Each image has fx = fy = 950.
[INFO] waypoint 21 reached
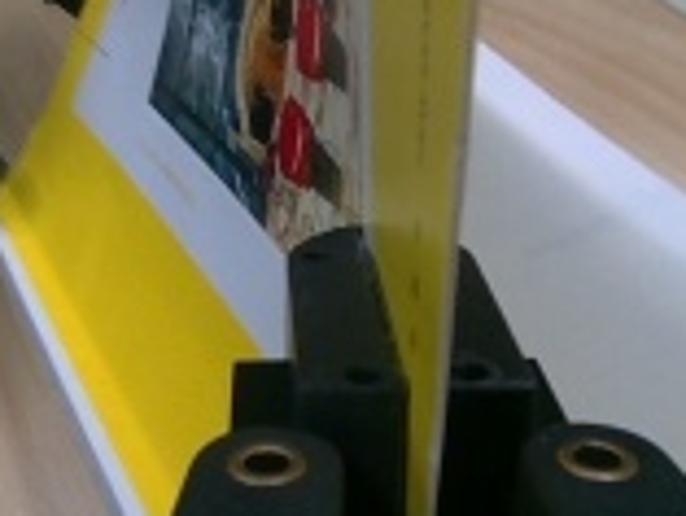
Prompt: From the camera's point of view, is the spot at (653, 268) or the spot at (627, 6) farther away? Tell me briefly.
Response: The spot at (627, 6).

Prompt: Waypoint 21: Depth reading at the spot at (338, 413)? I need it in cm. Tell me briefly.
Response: Its depth is about 7.8 cm.

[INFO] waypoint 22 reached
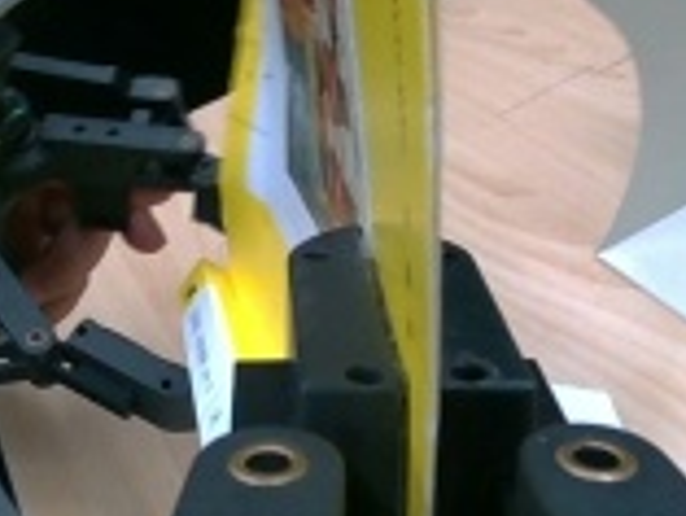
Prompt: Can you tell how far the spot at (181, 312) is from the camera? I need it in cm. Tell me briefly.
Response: About 42.5 cm.

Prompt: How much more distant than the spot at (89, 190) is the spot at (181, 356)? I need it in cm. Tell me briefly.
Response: About 10.3 cm further away.

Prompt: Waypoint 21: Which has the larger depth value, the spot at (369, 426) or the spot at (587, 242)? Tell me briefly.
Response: The spot at (587, 242) is further away.

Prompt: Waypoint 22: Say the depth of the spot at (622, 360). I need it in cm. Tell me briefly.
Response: Estimated at 34.8 cm.

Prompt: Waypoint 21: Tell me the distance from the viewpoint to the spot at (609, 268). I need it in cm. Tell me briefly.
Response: Approximately 23.7 cm.

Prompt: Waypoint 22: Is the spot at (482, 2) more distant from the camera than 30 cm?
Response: yes

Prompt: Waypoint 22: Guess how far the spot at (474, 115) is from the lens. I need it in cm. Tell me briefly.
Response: About 50.2 cm.

